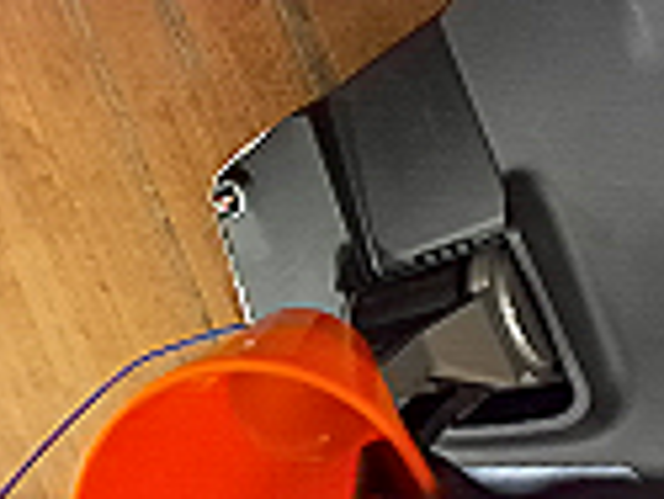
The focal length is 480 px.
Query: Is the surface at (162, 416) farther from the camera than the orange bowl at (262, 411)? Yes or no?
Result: No
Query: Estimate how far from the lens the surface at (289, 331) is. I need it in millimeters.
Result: Approximately 151 mm.
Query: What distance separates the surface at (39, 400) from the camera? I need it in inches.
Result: 82.2 in or so.
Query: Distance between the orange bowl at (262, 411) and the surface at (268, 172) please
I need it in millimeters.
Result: Roughly 505 mm.
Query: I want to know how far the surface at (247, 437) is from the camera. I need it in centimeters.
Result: Roughly 17.3 cm.
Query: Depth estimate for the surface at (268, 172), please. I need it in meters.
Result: Looks like 0.649 m.
